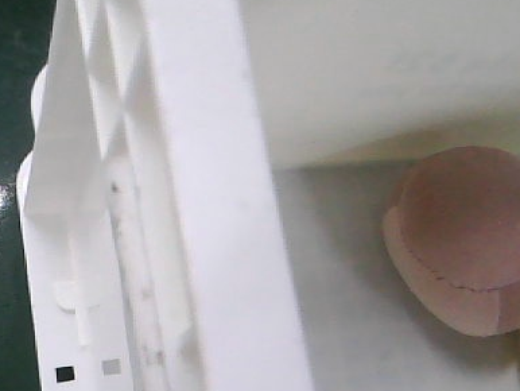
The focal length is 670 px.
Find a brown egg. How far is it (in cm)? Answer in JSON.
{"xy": [473, 239], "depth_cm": 29.3}
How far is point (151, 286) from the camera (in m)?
0.105
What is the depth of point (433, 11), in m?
0.202
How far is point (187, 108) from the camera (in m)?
0.089
